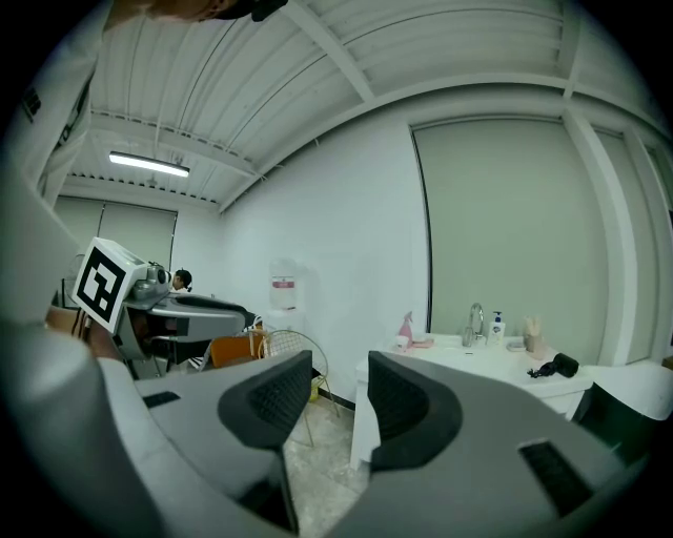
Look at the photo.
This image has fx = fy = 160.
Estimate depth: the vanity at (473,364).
0.631 metres

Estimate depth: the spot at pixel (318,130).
1.332 metres

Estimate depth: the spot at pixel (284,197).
1.818 metres

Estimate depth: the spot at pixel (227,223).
3.007 metres

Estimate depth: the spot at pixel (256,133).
1.449 metres

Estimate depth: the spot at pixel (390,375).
0.077 metres

